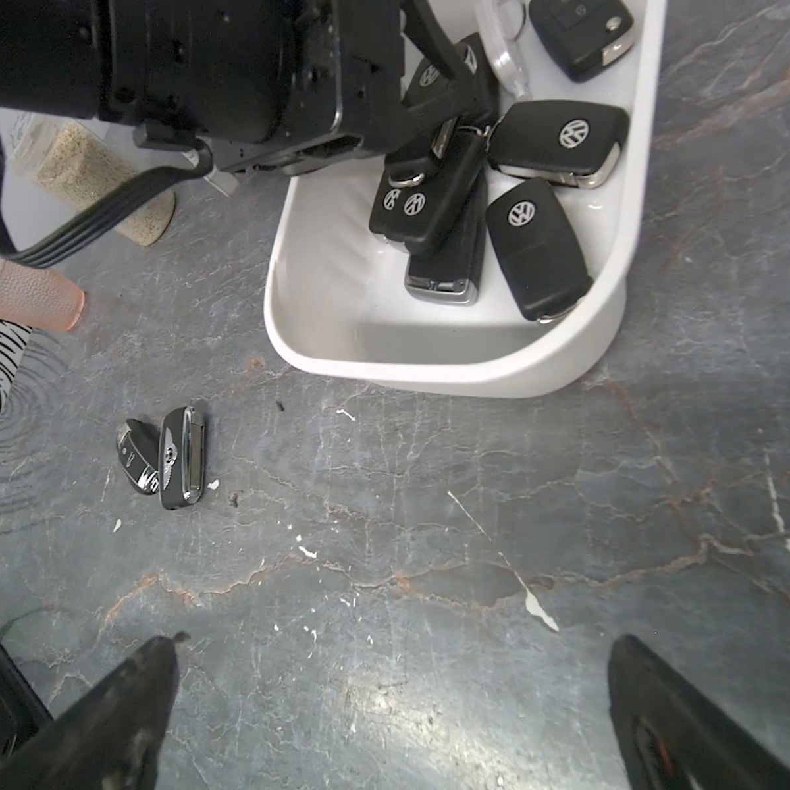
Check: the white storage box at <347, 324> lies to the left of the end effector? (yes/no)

yes

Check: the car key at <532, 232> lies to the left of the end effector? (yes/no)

no

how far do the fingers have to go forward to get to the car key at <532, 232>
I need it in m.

0.150 meters ahead.

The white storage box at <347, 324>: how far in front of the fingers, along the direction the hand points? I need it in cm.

It's 17.6 centimeters.

